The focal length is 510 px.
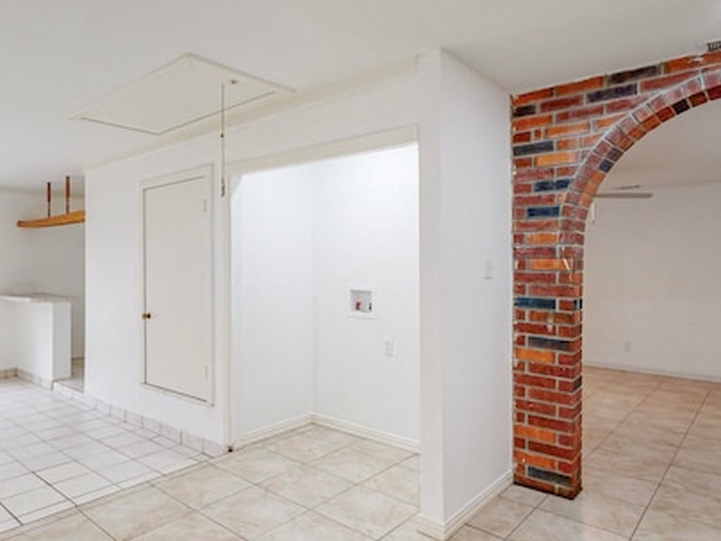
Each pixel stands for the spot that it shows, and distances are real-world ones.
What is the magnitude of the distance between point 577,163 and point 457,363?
1354mm

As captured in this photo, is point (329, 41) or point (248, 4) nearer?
point (248, 4)

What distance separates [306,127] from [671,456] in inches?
139

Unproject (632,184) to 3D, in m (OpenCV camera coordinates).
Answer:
(3.32, -1.07, 6.60)

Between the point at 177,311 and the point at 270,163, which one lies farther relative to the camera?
the point at 177,311

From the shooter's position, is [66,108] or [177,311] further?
[177,311]

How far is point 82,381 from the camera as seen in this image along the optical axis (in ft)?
18.9

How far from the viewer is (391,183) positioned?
3986mm

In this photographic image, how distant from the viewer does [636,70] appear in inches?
113

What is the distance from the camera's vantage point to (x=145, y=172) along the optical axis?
4.38 meters

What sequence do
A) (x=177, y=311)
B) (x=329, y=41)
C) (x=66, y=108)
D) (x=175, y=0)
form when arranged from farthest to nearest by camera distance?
(x=177, y=311) > (x=66, y=108) > (x=329, y=41) > (x=175, y=0)

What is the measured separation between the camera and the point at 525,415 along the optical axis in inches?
128

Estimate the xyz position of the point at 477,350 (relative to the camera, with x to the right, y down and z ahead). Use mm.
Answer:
(642, 448, 2938)

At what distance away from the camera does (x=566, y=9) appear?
220 centimetres

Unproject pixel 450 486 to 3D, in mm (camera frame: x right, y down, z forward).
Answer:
(453, 1115, 2708)

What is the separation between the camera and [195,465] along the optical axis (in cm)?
356

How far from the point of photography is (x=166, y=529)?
2.69 meters

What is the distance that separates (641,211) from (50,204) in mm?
7825

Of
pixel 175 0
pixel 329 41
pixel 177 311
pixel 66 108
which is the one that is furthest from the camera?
pixel 177 311

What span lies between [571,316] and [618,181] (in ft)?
13.0

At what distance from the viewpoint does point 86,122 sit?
11.5 feet

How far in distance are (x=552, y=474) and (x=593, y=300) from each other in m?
4.68

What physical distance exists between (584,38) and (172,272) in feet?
10.8
